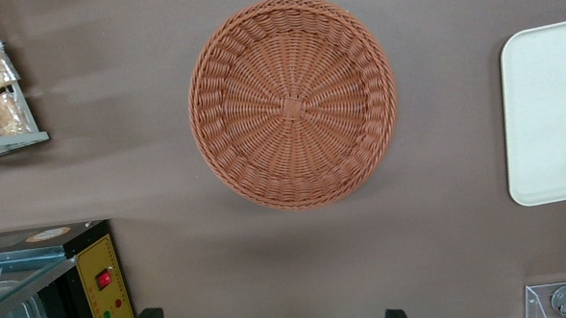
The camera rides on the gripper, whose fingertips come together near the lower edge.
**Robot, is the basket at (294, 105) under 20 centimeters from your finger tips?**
No

